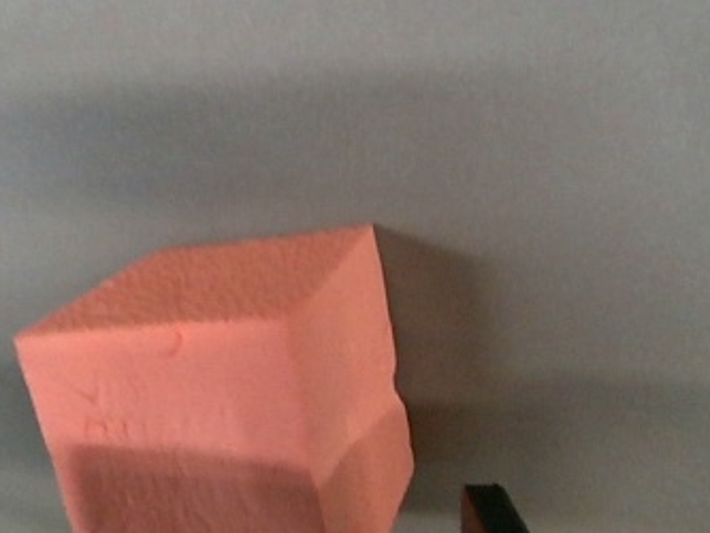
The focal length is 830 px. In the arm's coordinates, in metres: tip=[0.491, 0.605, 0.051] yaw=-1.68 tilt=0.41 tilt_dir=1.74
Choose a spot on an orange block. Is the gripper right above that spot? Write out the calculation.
Orange block: pixel (229, 427)
Where the gripper would land: (221, 506)
Offset right in the image ≈ 0.009 m
Offset up in the image ≈ 0.027 m
Image right, in the arm's axes = (cos(yaw), sin(yaw)) = (cos(-1.68), sin(-1.68)) = (-0.109, -0.994)
Image up, in the arm's axes = (-sin(yaw), cos(yaw)) = (0.994, -0.109)
Move = offset right × image right + offset up × image up = 0.009 × (-0.109, -0.994) + 0.027 × (0.994, -0.109) = (0.026, -0.012) m
Goal = tip + move = (0.491, 0.605) + (0.026, -0.012) = (0.517, 0.593) m
Distance to move = √(0.026² + (-0.012)²) = 0.029 m
Lined up (within 0.02 m)? 0.029 ≥ 0.02, so no
